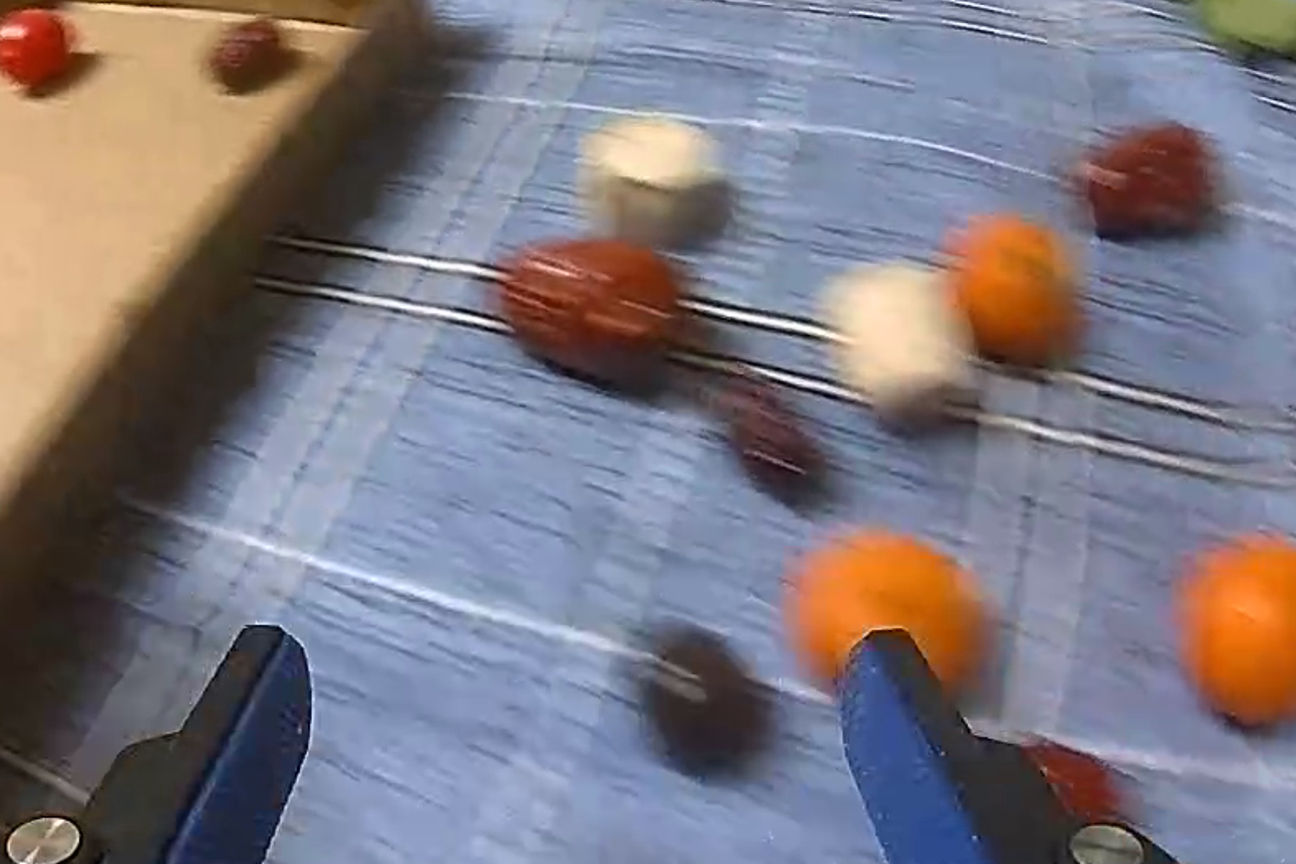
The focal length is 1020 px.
To carry something from the large date near (591, 304) over to the dark red date near (248, 51), which direction in the camera image does the arm travel, right or left?
[A] left
[B] right
A

If a loop walks image rows from top to bottom, which of the dark red date near (248, 51) or the large date near (591, 304) does it hit first?
[A] the dark red date
[B] the large date
A

After exchanging the positions of the red tomato near (30, 43) and the large date near (591, 304), would the camera see the large date near (591, 304) as the nearer of the two?
[A] no
[B] yes
A

A person stands across from the camera looking straight at it. To that person, is the dark red date near (248, 51) on the right or left side of the red tomato near (30, 43)?
[A] left
[B] right
A

To shift a zoomed-in viewing window from the large date near (591, 304) over to the red tomato near (30, 43), would the window move left or right?
[A] left
[B] right
A

